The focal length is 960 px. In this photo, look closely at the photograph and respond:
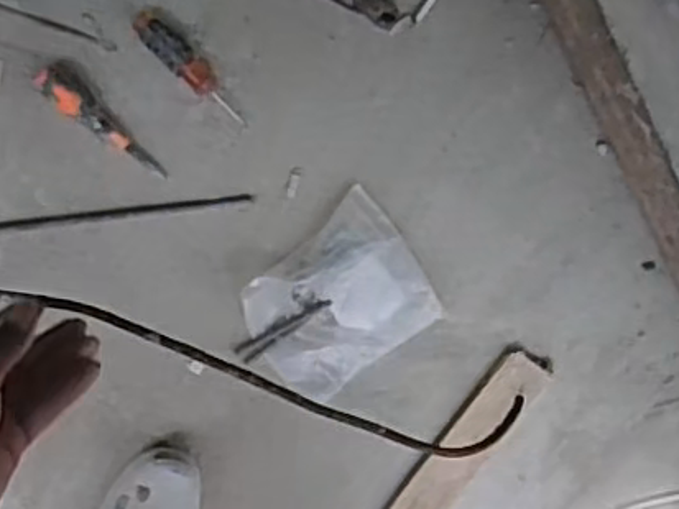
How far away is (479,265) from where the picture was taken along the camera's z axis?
42.99 inches

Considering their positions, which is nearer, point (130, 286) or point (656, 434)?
point (130, 286)

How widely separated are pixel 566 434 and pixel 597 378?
0.242ft

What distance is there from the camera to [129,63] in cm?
97.7

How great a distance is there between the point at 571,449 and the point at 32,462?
1.954 feet

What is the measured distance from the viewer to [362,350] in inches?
41.39

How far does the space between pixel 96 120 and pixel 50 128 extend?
48 millimetres

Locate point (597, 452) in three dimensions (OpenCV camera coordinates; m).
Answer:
(0.298, 0.229, 1.117)

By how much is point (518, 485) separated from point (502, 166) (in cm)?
36.2

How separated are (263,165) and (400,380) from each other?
0.280m

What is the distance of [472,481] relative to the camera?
1.088m

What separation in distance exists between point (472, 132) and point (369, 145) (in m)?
0.118

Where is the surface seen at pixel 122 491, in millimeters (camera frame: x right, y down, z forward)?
(-224, 245, 987)

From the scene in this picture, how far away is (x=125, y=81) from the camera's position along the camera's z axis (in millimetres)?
981

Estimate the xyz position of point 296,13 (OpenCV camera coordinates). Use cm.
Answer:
(-4.6, -25.6, 102.2)

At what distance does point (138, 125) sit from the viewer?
0.992 m

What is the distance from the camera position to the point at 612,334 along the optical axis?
110.7cm

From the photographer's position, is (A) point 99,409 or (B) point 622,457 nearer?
(A) point 99,409

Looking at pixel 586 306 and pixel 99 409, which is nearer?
pixel 99 409

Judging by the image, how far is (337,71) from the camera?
1032 mm

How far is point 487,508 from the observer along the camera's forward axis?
1093 millimetres
